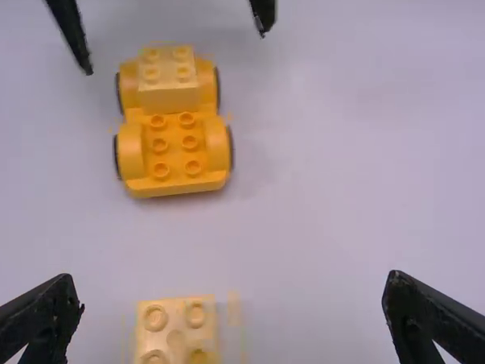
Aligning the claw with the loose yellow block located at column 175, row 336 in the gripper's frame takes 2.1 cm left and 3.6 cm down.
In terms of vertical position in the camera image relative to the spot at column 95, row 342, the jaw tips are further up.
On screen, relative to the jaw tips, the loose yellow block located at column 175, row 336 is lower.
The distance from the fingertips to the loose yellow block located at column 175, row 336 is 4.3 cm.
